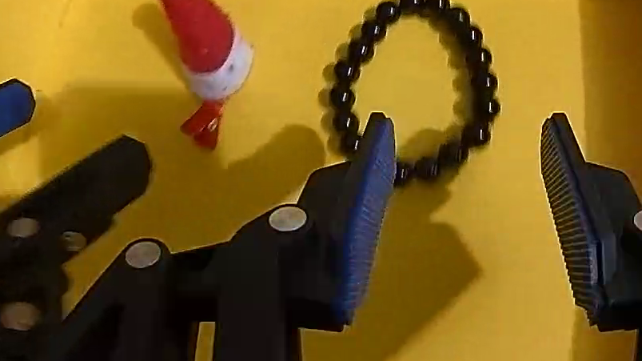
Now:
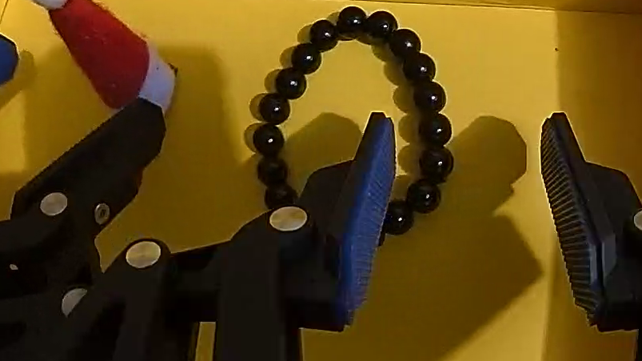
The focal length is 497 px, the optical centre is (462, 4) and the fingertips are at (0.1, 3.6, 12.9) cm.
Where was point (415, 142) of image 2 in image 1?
[468, 97]
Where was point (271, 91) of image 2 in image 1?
[342, 59]
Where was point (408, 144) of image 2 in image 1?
[462, 99]
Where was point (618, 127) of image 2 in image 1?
[633, 91]
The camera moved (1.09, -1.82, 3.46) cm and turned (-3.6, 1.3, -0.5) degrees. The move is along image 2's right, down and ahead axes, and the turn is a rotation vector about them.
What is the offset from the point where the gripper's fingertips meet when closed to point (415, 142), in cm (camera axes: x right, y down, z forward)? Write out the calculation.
Match in image 1: (468, 97)
Lens distortion: small
Without the rotation = (468, 97) rotated by (3.6, -1.3, 0.5) degrees = (456, 65)
Disparity in y = 65 - 142 = -77 px
Pixels from centre = 65 - 4 = 61 px
Depth = (focal length * move down - pixels from centre * move ahead) / disparity = (497 * (-1.82) - 61 * 3.46) / (-77) = (-904.54 - 211.06) / (-77) = -1115.6 / (-77) = 14.5 cm
Right of the camera ≈ -1.4 cm
Down from the camera ≈ 4.2 cm
Offset = (right, down, depth) - fingertips = (-1.4, 4.2, 14.5) - (0.1, 3.6, 12.9) = (-1.5, 0.6, 1.6) cm
Between the fingers? maybe
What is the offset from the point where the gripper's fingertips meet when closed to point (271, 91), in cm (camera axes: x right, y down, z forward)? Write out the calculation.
Match in image 1: (342, 59)
Lens distortion: large, but it has little effect on this depth
Without the rotation = (342, 59) rotated by (3.6, -1.3, 0.5) degrees = (330, 27)
Disparity in y = 27 - 91 = -64 px
Pixels from centre = 27 - 4 = 23 px
Depth = (focal length * move down - pixels from centre * move ahead) / disparity = (497 * (-1.82) - 23 * 3.46) / (-64) = (-904.54 - 79.58) / (-64) = -984.12 / (-64) = 15.4 cm
Right of the camera ≈ -6.3 cm
Down from the camera ≈ 2.9 cm
Offset = (right, down, depth) - fingertips = (-6.3, 2.9, 15.4) - (0.1, 3.6, 12.9) = (-6.4, -0.7, 2.5) cm
Between the fingers? no
